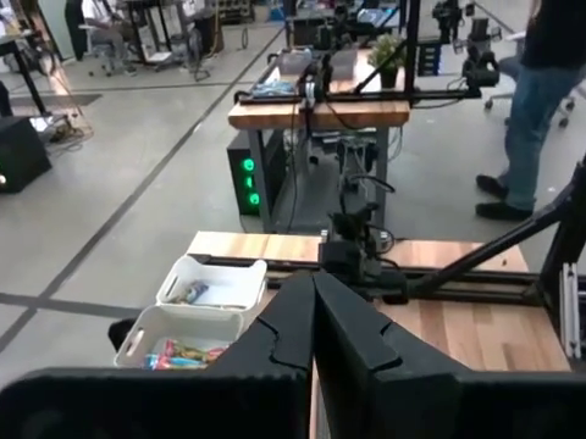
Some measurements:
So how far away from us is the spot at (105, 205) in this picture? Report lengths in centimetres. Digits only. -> 281.0
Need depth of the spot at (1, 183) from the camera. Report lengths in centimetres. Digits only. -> 296.9
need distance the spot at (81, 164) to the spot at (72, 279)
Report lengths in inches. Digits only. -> 61.5
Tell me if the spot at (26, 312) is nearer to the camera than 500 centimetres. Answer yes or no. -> Yes.
